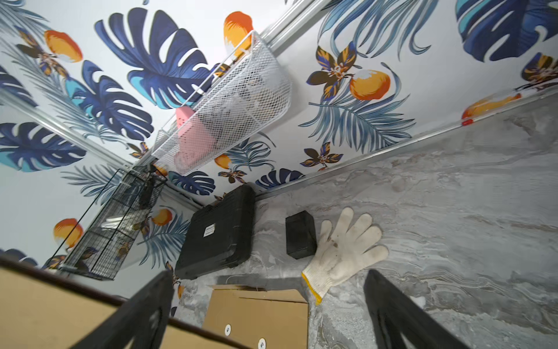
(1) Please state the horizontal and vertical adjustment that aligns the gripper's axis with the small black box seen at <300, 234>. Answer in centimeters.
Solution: right: 7.6 centimeters, down: 28.5 centimeters
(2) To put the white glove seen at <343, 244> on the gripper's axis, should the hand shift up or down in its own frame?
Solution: down
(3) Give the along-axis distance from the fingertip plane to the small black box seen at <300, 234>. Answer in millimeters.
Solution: ~332 millimeters
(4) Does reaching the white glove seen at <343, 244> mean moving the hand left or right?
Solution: right
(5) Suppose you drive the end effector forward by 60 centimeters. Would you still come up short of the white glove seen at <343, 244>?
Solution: no
